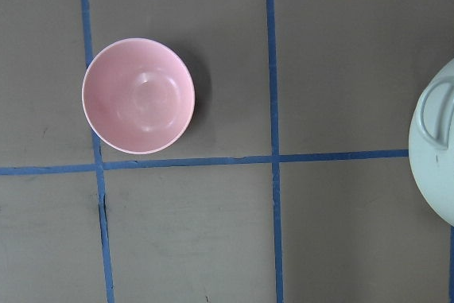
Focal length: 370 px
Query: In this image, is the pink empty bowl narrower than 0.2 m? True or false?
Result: true
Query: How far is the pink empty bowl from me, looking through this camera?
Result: approximately 0.481 m
